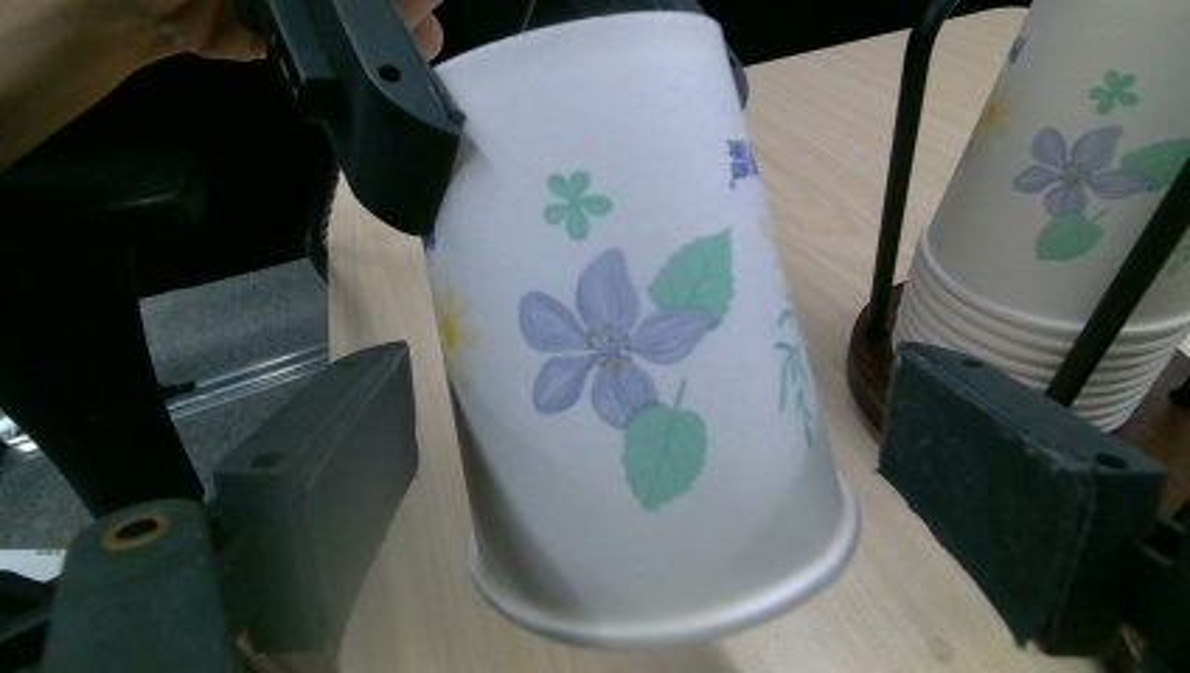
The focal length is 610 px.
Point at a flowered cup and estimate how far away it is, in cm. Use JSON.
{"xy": [666, 520], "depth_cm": 8.7}
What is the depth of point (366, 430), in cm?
7.9
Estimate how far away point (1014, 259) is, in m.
0.157
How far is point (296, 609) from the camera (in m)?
0.065
